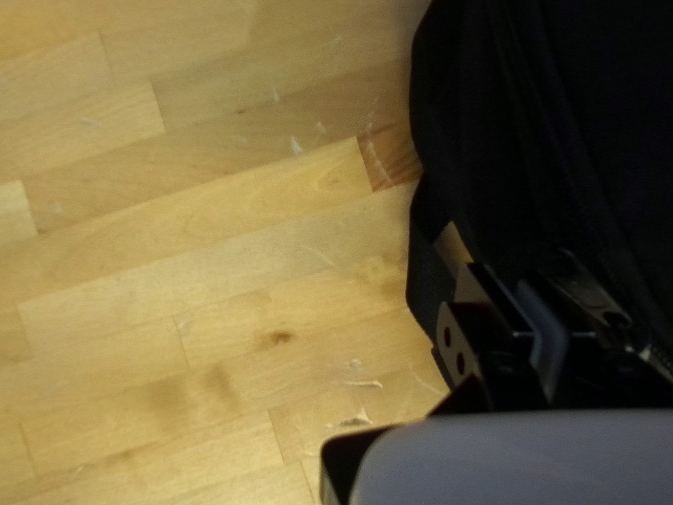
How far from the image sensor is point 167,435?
24.7 centimetres

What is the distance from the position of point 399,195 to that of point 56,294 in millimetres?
171

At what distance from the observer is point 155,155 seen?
9.71 inches

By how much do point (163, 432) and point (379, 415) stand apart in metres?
0.105

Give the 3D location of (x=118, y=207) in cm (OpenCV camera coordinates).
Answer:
(-10.4, -2.2, 24.5)

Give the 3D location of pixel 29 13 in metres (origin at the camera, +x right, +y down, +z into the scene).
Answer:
(-0.146, -0.114, 0.242)

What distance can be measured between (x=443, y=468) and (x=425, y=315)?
0.591ft

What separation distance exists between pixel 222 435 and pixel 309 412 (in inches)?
1.72

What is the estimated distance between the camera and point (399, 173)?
25.6 cm

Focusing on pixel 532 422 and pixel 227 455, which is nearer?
pixel 532 422

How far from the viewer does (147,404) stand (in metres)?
0.246

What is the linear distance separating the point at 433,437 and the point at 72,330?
0.217 metres

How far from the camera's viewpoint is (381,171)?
10.04 inches

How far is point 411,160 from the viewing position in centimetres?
25.6

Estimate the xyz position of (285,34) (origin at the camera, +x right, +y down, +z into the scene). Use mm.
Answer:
(-24, -102, 251)

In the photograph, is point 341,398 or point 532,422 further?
point 341,398

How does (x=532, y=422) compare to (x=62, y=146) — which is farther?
(x=62, y=146)

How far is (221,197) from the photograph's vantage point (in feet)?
0.817

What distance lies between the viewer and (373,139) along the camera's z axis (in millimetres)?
255

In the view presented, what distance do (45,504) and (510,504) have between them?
255 millimetres

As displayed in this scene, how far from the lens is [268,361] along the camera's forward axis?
251mm
